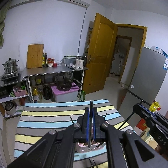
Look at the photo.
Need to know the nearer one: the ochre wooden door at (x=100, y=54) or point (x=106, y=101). Point (x=106, y=101).
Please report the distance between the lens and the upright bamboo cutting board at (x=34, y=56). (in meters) 1.171 meters.
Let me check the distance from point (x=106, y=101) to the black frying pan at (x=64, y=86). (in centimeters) 94.4 centimeters.
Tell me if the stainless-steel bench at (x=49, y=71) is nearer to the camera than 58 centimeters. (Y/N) N.
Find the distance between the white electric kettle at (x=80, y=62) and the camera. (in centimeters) 135.6 centimeters.
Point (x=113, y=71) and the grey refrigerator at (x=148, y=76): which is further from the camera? Point (x=113, y=71).
